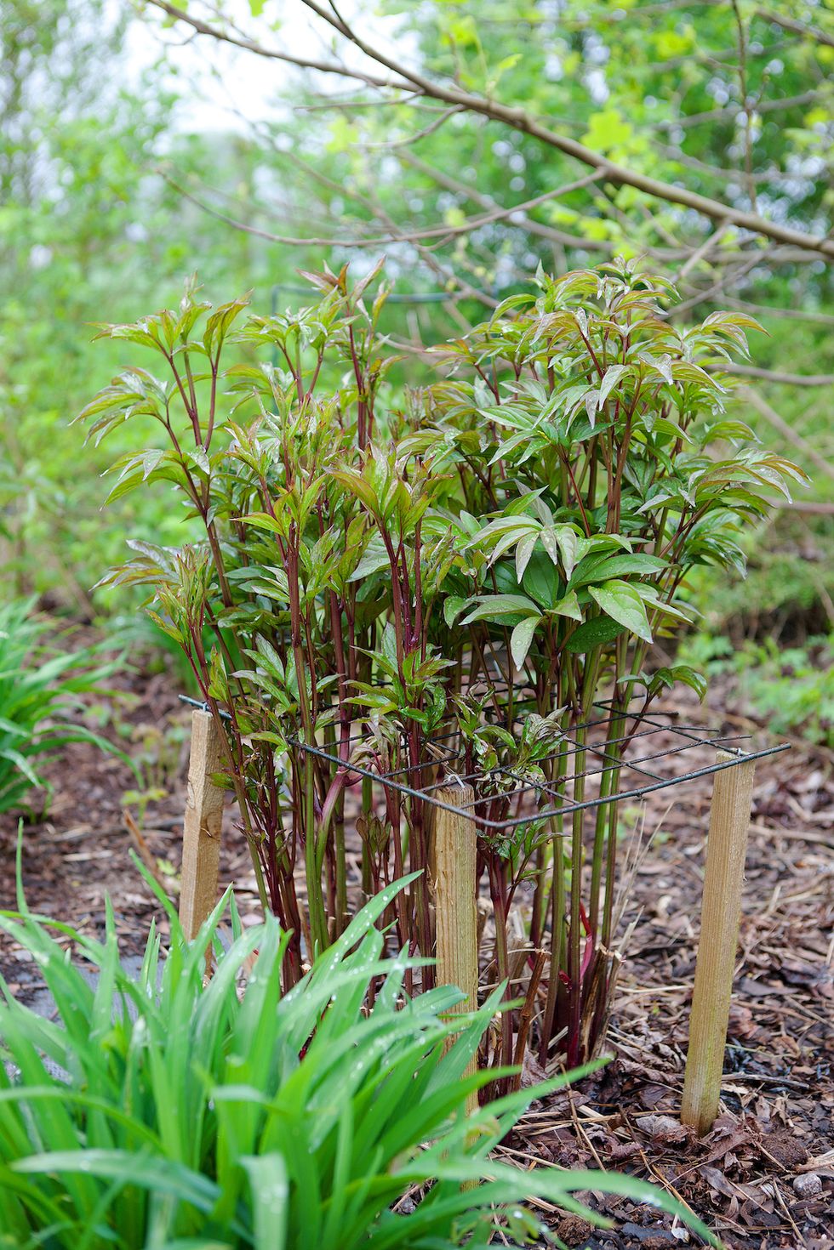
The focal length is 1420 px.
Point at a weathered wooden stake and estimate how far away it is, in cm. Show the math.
Pixel: (718, 943)
Endpoints: (695, 1130), (729, 755)
Span in pixels = sqrt((729 - 695)^2 + (1130 - 755)^2) = 377 px
True span ≈ 28.9 cm
Depth = focal length * true span / span in pixels = 1420 * 28.9 / 377 = 108.9 cm
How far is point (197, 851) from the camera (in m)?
1.18
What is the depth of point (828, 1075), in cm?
124.1
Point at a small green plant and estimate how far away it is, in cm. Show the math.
Pixel: (437, 582)
Endpoints: (369, 276), (500, 1058)
Span in pixels = sqrt((500 - 369)^2 + (1058 - 276)^2) = 793 px
True span ≈ 60.7 cm
Depth = focal length * true span / span in pixels = 1420 * 60.7 / 793 = 108.7 cm
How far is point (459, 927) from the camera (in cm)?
99.5
